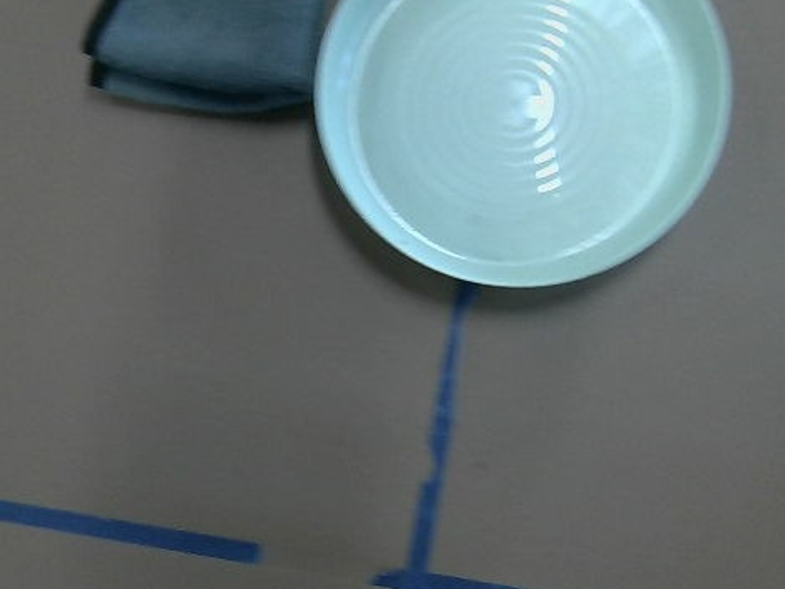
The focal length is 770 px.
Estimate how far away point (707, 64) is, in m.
0.360
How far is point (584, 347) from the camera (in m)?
0.361
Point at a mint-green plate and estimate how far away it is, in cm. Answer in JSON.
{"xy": [526, 121], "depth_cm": 36.8}
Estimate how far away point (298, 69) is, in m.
0.360
